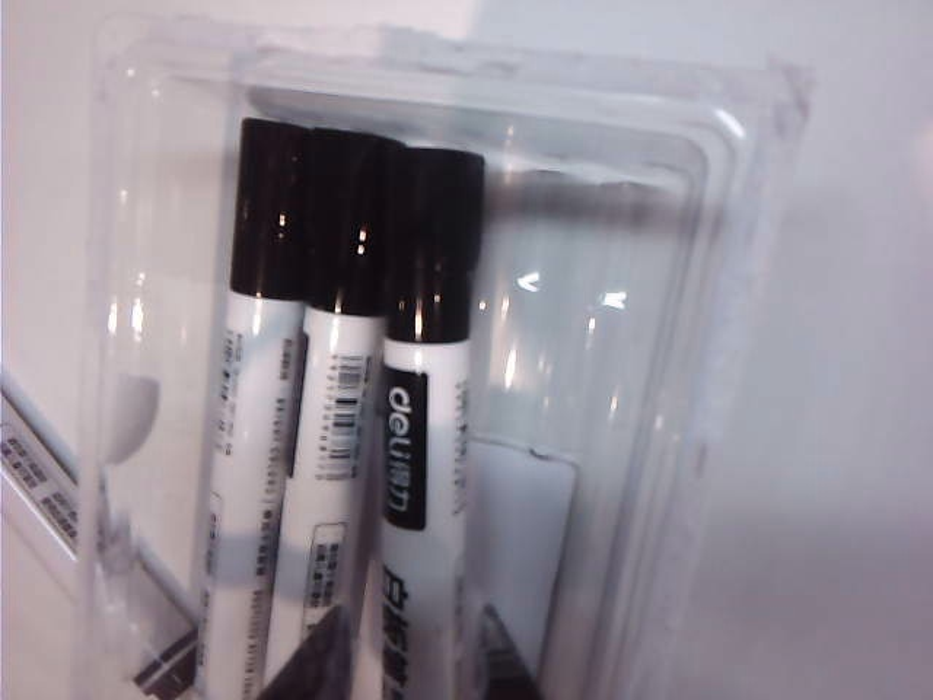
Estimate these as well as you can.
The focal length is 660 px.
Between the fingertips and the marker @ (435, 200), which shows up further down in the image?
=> the fingertips
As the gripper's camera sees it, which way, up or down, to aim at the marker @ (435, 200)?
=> up
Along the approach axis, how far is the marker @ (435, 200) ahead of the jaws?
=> approximately 3.8 cm
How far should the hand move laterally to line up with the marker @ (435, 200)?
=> right 0.2 cm
